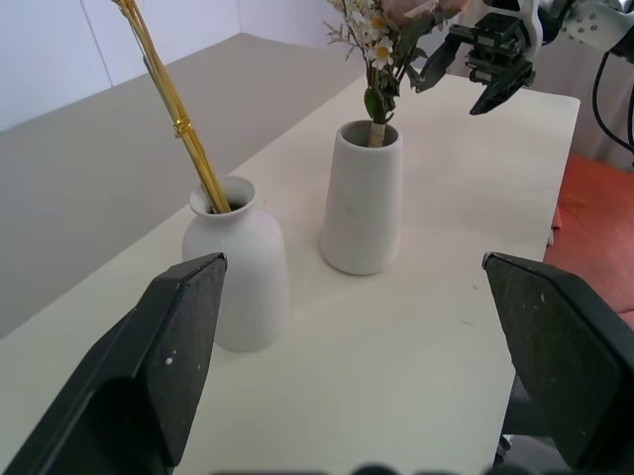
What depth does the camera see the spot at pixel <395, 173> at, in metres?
0.324
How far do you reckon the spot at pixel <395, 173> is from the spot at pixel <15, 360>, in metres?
0.360
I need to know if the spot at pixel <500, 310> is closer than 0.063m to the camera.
No.
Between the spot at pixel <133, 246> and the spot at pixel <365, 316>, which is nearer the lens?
spot at pixel <365, 316>
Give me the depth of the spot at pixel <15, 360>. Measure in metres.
0.326
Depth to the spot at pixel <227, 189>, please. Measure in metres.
0.278
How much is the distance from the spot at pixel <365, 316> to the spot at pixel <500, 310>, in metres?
0.265
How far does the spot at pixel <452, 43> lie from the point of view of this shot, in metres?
0.389
